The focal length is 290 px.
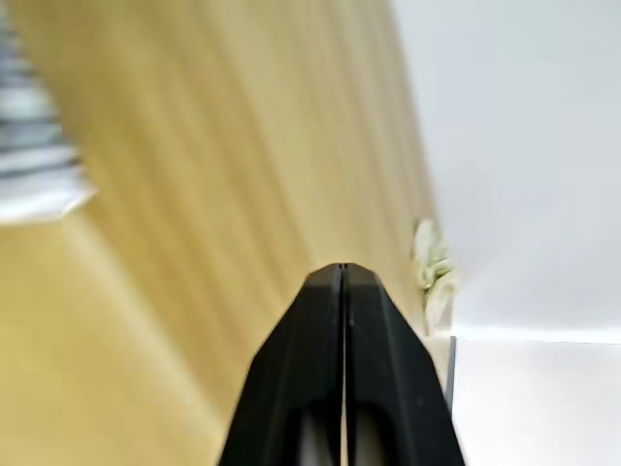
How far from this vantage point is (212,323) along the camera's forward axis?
0.192 meters

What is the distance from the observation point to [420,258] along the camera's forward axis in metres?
0.591

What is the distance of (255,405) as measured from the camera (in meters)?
0.055

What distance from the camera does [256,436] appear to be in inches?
1.99

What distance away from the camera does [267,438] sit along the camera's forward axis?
5.0 cm
